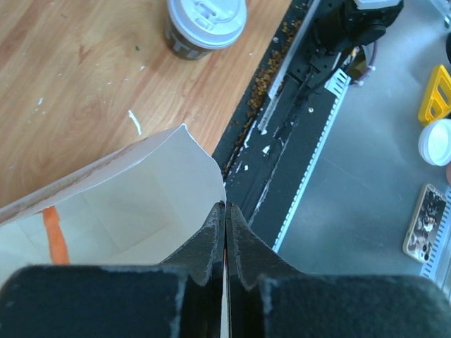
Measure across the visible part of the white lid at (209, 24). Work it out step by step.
True span: about 7.9 cm
Edge pixels: (173, 24), (245, 24)
Span in pixels = 245 - 173 = 72 px
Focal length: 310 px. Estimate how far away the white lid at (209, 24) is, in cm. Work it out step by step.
Distance from the camera = focal length * true span / span in pixels = 310 * 7.9 / 72 = 34.0 cm
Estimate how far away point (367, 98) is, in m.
0.56
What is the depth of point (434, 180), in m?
0.63
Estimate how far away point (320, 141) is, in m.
0.51
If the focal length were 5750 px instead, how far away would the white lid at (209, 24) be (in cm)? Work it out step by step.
Distance from the camera = focal length * true span / span in pixels = 5750 * 7.9 / 72 = 630.9 cm
